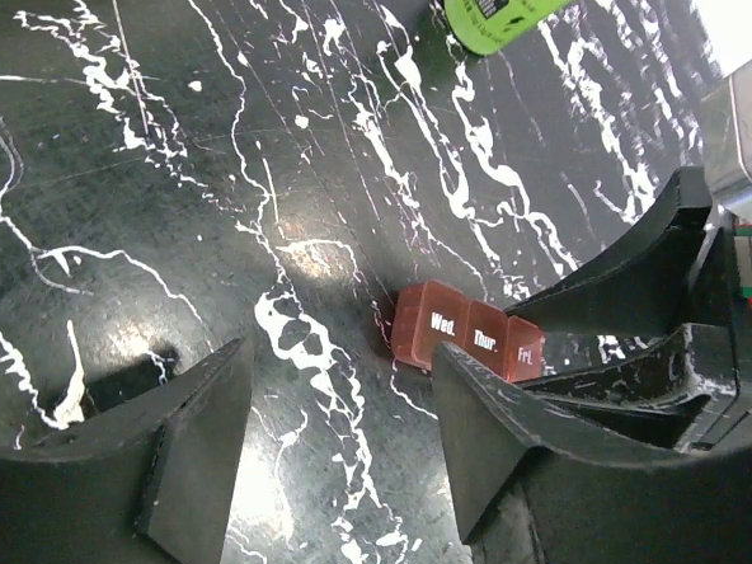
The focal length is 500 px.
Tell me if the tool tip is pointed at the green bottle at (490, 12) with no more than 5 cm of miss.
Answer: no
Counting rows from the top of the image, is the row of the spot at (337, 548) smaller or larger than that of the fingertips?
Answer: larger
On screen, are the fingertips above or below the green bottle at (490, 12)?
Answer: below
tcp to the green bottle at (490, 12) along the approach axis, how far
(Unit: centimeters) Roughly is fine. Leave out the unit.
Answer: 21
